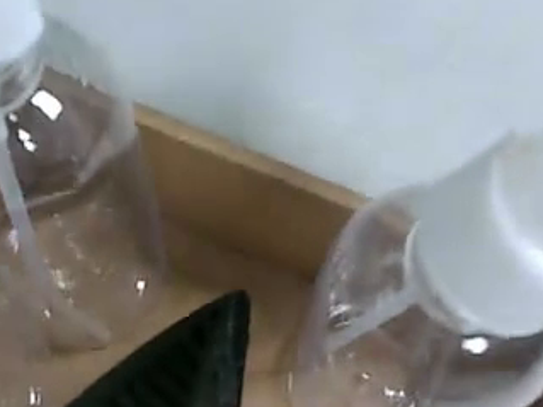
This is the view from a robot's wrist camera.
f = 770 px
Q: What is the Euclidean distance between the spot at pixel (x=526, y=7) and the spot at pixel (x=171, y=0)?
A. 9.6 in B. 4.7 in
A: B
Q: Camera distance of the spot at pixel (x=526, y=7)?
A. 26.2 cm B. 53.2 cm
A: A
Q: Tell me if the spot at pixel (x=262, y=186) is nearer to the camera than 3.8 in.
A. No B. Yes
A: A
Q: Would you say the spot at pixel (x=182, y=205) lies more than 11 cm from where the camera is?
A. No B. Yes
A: B
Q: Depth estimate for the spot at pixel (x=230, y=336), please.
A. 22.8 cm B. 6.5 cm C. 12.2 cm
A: C
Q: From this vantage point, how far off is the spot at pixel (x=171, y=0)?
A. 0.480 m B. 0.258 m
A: B
